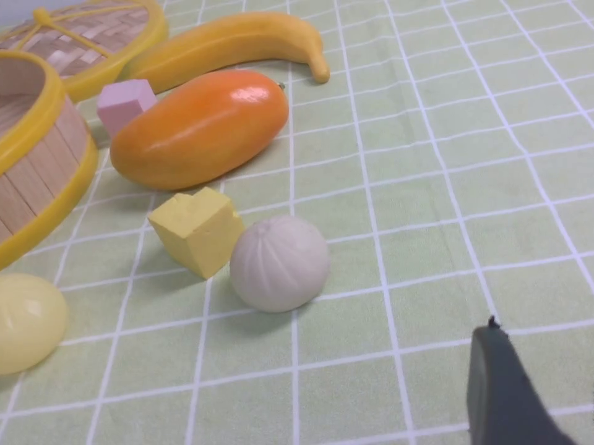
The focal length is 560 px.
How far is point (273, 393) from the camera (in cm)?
25.8
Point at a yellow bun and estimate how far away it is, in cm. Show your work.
Location: (10, 314)
Opposite edges: (9, 274), (9, 373)
Size in the image = 373 - 274 = 99 px
True size: about 5.1 cm
Depth = focal length * true size / size in the image = 560 * 5.1 / 99 = 28.8 cm
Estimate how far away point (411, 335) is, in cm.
26.7
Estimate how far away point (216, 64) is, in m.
0.500
